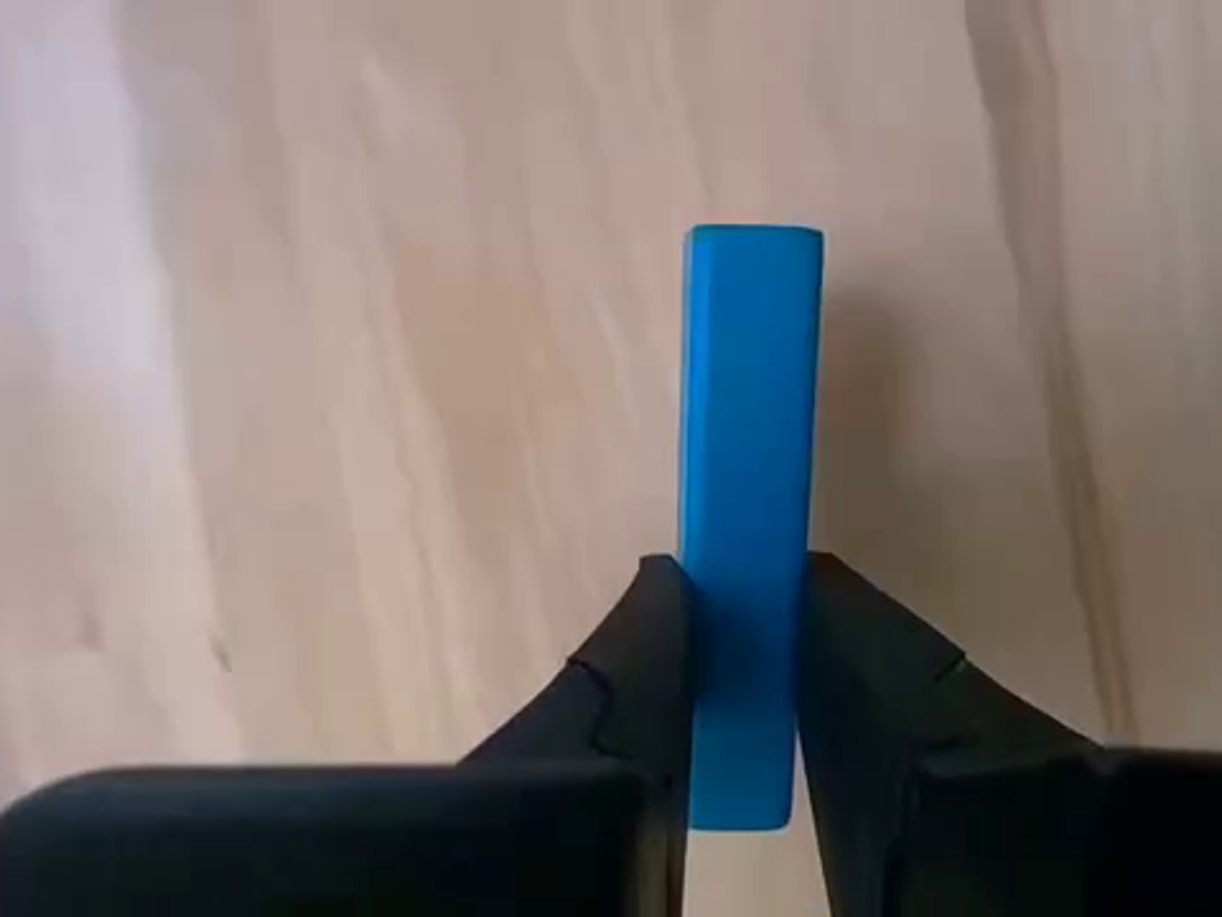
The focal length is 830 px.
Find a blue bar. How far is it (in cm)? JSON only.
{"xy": [749, 263], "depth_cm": 9.5}
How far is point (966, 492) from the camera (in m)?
0.13
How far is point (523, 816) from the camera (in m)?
0.04
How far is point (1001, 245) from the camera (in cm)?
12.9
